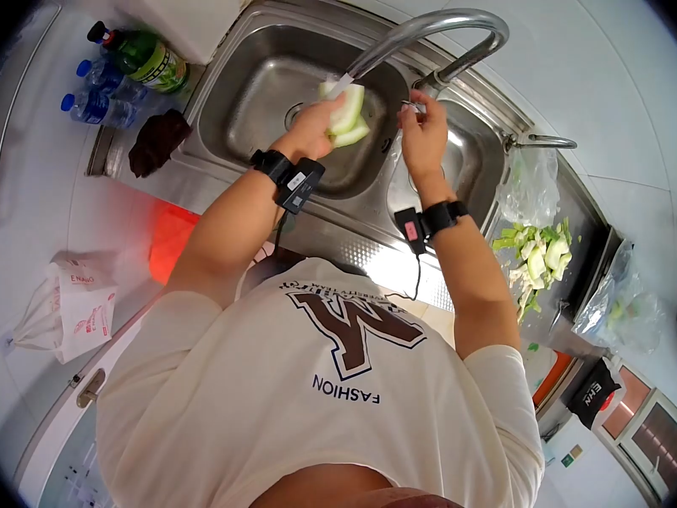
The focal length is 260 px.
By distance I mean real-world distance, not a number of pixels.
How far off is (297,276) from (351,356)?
230 millimetres

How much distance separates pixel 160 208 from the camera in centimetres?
70.2

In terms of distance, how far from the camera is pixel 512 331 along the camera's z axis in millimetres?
260

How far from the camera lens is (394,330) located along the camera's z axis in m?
0.269

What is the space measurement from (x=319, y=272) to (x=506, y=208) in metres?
0.453

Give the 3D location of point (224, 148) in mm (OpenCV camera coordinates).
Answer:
(-292, -272, 579)

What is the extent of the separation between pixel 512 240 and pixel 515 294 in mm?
163

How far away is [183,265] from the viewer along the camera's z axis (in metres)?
0.271

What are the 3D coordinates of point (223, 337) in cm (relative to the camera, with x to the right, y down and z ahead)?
(-10.1, 7.2, 20.4)

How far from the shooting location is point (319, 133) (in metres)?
0.340

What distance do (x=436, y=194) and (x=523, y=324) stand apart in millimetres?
610

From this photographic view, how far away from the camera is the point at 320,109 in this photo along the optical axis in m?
0.334

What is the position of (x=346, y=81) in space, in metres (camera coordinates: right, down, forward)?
(0.009, -0.232, 0.293)

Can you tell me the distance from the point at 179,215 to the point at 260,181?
60.9 cm

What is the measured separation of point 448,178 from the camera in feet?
2.152

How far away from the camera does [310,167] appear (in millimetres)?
307

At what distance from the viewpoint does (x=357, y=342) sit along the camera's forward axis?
24.2 cm
